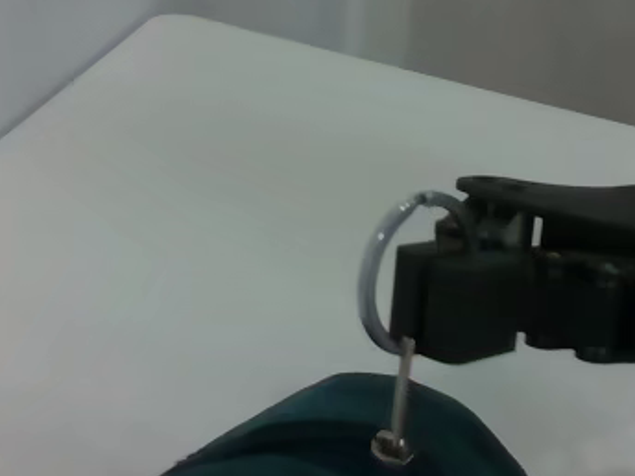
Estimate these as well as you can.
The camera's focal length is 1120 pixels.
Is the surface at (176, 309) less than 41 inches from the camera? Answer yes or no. Yes
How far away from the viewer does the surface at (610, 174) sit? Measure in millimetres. 698
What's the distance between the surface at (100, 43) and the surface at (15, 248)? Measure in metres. 0.200
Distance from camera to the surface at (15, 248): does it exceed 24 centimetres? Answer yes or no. Yes
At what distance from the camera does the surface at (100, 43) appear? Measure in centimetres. 70.8
